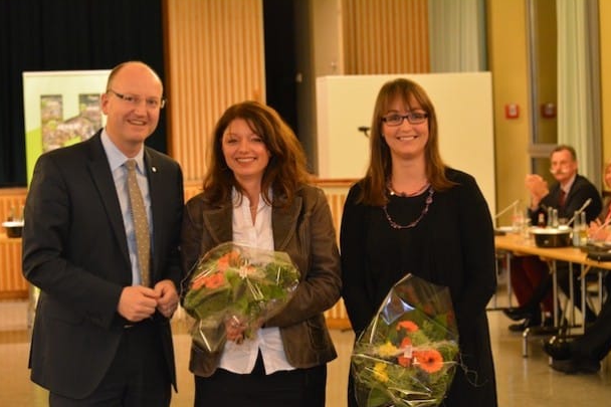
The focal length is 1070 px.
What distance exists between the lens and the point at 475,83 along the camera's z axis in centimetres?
1127

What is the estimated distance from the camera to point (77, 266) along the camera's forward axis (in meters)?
3.28

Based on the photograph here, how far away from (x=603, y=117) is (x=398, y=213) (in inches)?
261

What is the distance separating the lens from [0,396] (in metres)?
6.80

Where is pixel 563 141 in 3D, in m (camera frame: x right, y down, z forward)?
(2.44, -0.59, 10.10)

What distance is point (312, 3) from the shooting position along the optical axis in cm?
1234

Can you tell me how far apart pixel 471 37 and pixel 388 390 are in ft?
30.5

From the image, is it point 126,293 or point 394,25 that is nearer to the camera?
point 126,293

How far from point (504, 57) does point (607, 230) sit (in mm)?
5167

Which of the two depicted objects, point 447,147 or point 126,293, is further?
point 447,147

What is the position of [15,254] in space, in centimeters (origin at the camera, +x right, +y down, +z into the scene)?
(-311, 55, 1146)

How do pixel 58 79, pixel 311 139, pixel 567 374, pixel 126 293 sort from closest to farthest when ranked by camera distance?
pixel 126 293, pixel 567 374, pixel 58 79, pixel 311 139

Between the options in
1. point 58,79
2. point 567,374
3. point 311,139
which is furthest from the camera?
point 311,139

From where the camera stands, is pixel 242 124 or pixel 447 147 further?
pixel 447 147

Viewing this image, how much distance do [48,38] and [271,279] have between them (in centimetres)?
974

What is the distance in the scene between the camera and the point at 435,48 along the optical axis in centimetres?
1231

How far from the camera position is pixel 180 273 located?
11.3 feet

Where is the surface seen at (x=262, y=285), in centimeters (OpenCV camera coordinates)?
(-12, 24, 308)

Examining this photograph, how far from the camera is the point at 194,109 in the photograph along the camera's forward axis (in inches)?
464

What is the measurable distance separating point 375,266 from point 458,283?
0.27 m

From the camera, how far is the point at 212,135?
11.3 feet

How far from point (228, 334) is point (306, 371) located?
31 cm

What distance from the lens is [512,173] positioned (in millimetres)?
11659
